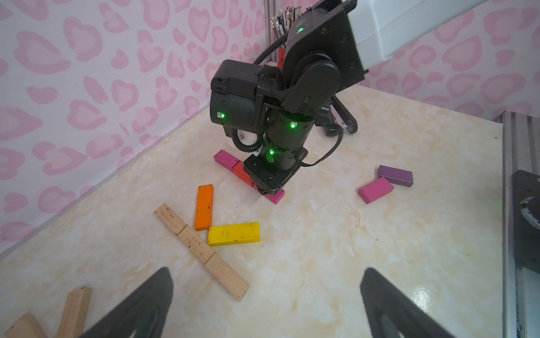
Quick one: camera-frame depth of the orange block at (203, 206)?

0.379 m

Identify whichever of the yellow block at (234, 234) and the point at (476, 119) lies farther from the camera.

The point at (476, 119)

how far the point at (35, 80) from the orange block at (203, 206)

0.355 m

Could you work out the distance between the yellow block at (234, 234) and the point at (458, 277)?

0.353 m

